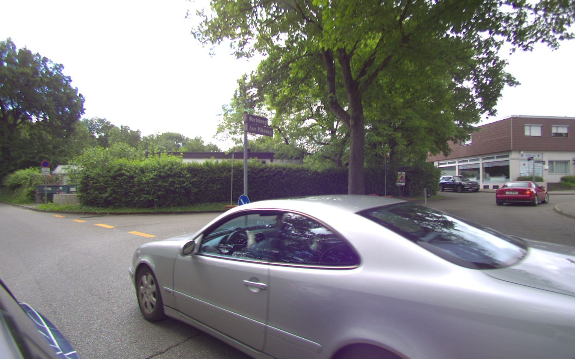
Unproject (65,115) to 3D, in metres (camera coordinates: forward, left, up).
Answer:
(37.91, 27.64, 7.79)

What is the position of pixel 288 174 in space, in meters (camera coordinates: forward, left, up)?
(18.81, -0.35, 0.22)

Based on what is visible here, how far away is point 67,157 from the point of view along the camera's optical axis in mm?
38845

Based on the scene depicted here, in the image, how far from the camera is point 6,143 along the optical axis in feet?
119

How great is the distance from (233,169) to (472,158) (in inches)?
1203

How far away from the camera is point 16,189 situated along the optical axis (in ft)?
92.9

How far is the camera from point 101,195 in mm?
16147

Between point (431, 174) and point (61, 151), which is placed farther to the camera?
point (61, 151)

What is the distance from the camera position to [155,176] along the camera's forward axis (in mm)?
15894

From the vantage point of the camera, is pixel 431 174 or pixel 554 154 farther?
pixel 554 154

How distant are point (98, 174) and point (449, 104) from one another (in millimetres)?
17799

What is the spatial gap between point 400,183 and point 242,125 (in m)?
14.3

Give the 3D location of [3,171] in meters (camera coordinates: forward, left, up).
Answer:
(33.55, 31.37, 0.79)

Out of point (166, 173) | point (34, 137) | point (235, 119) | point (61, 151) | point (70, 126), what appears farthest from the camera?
point (34, 137)

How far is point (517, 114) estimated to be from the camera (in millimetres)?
28901

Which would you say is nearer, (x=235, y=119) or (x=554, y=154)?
(x=235, y=119)

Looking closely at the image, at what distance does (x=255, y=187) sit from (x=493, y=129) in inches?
1086

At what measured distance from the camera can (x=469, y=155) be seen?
113ft

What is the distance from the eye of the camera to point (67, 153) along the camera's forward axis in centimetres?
3769

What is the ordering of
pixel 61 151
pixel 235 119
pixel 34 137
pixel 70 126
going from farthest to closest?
pixel 34 137, pixel 70 126, pixel 61 151, pixel 235 119

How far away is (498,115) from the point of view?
10.9 metres

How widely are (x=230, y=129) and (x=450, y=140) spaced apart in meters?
22.0

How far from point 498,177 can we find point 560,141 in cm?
621
